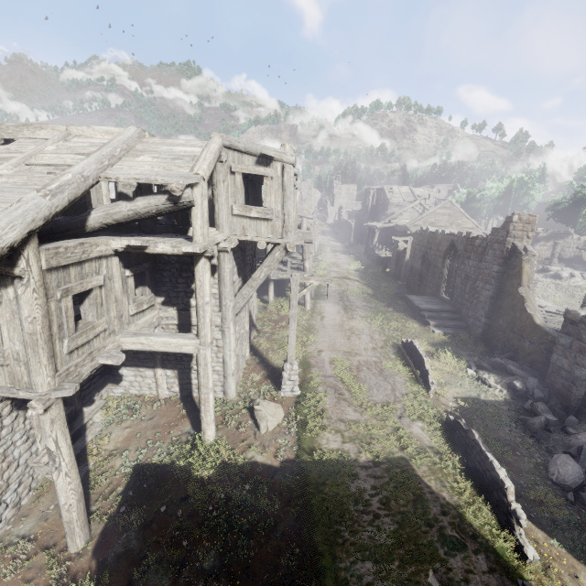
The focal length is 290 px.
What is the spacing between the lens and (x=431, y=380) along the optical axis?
12.0 metres

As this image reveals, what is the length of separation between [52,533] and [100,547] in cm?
146

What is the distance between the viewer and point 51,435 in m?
6.16

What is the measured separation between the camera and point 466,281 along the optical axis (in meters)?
18.2

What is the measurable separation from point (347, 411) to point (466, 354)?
27.3 feet

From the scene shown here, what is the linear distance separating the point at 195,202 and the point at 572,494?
511 inches

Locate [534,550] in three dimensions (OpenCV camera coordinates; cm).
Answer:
(558, 596, 677)

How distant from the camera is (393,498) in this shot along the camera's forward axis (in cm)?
784

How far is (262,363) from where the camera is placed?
1352 cm

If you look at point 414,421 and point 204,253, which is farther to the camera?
point 414,421

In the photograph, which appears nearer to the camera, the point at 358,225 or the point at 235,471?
the point at 235,471

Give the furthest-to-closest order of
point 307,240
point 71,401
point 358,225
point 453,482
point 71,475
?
1. point 358,225
2. point 307,240
3. point 71,401
4. point 453,482
5. point 71,475

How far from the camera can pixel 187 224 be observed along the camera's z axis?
1216cm

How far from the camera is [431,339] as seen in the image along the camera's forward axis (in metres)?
16.5

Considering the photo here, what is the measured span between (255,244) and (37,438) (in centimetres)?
1207

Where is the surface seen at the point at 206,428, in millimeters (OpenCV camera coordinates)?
(-2637, 4144, 8930)

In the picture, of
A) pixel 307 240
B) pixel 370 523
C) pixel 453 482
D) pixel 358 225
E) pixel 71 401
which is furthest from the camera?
pixel 358 225

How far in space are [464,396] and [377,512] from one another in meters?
6.75

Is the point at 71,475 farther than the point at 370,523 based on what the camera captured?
No

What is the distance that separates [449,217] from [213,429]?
33.7 meters

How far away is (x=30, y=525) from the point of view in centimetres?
753

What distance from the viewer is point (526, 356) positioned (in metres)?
13.3

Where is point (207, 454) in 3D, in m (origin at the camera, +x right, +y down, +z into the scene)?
(-2.55, 4.81, 8.72)
